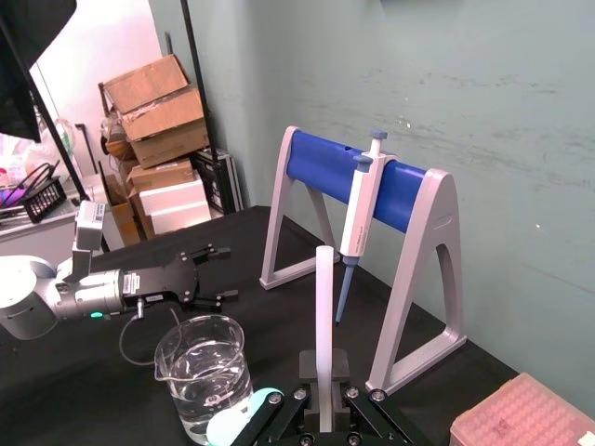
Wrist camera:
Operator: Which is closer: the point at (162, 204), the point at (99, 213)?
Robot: Out of the point at (162, 204) and the point at (99, 213), closest to the camera is the point at (99, 213).
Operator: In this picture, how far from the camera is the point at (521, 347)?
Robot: Seen from the camera, the point at (521, 347) lies at a depth of 0.77 metres.
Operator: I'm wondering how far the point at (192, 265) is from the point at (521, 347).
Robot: Between the point at (521, 347) and the point at (192, 265), the distance is 0.70 metres.
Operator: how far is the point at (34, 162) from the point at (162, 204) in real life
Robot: The point at (34, 162) lies at a distance from the point at (162, 204) of about 0.59 metres.
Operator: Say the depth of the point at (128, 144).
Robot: The z-distance from the camera to the point at (128, 144) is 1.99 metres.
